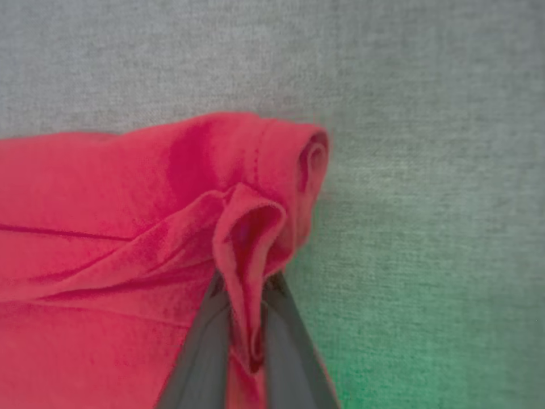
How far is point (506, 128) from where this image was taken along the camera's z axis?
0.303 ft

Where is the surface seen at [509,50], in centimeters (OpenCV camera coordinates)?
(7.5, -4.9, 9.3)

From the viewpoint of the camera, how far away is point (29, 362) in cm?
9.7

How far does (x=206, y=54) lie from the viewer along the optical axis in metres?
0.104

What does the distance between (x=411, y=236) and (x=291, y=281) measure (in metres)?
0.040

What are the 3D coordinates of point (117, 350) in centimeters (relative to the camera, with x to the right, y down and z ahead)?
(-5.6, 5.3, 9.6)

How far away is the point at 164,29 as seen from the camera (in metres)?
0.106

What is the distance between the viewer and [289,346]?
0.202ft

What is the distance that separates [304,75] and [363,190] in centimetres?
4.5

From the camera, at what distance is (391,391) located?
0.093 m

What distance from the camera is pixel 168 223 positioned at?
8.8cm

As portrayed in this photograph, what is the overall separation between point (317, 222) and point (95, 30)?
0.401ft

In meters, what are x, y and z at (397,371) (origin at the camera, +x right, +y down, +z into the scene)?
(0.039, 0.053, 0.093)

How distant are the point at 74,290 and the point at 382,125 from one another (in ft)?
0.411

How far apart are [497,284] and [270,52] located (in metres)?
0.105

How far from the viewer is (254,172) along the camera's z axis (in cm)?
7.8

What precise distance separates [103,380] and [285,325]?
0.262ft

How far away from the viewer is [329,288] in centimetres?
9.5
